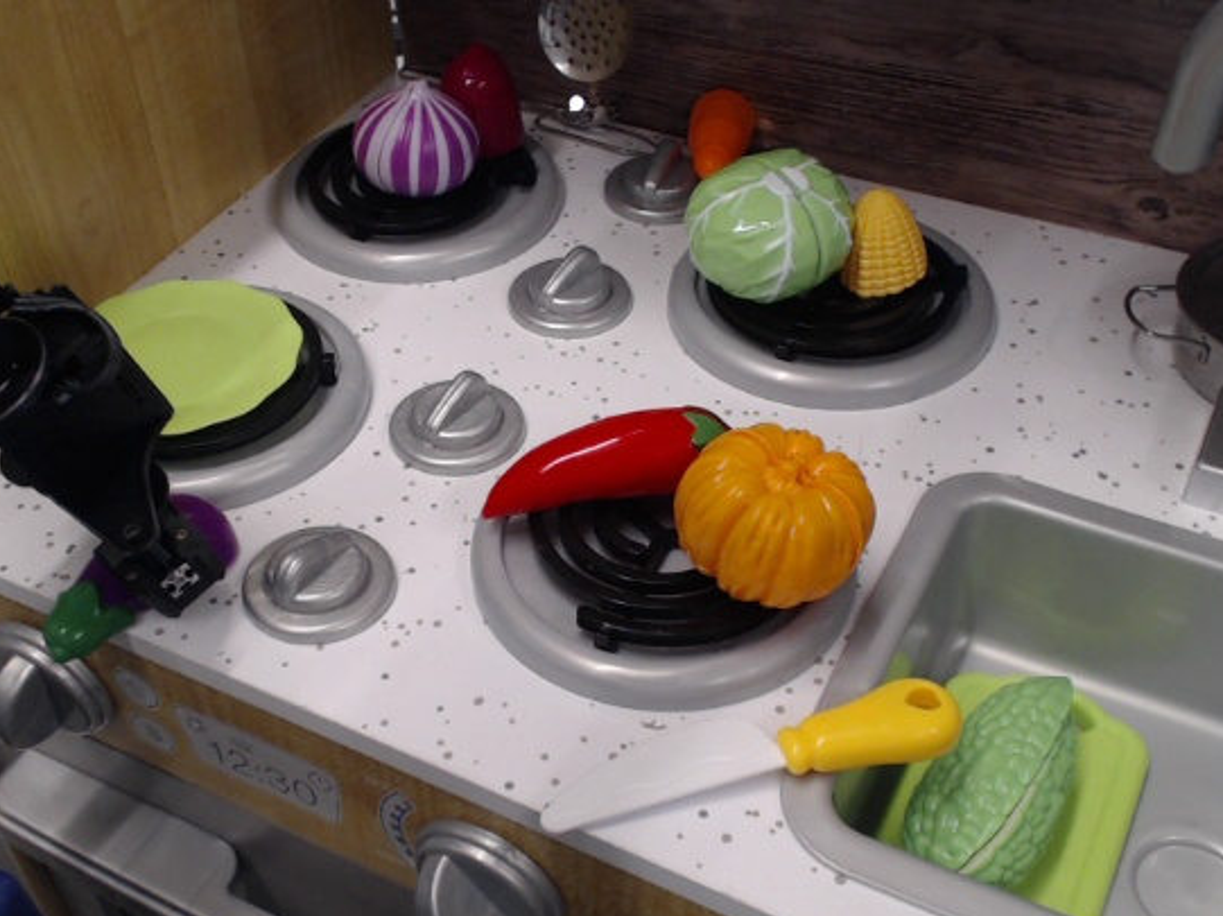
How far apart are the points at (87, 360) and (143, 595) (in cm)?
8.1
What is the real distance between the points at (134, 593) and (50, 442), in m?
0.06
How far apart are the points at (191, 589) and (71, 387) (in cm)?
9.0
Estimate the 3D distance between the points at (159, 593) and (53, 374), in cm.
9.0
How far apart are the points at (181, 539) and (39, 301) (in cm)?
8.5
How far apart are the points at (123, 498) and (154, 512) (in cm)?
1.5
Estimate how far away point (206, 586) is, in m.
0.48
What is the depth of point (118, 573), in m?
0.43
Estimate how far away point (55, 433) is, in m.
0.42
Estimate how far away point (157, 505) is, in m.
0.44
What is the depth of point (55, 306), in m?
0.41
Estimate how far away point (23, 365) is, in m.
0.40
